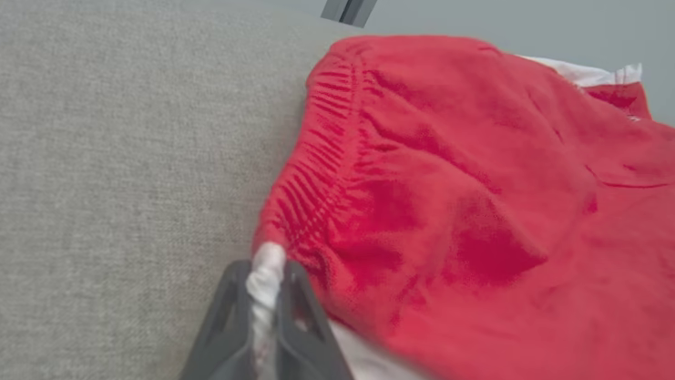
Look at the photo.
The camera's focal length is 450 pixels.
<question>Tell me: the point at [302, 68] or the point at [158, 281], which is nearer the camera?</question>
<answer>Pretty sure it's the point at [158, 281].</answer>
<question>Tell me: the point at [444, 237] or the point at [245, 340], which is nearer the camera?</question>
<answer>Pretty sure it's the point at [245, 340].</answer>
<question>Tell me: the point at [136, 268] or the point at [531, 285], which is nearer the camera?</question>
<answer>Pretty sure it's the point at [136, 268].</answer>
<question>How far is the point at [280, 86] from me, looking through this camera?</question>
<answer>I'd estimate 8.1 inches.</answer>
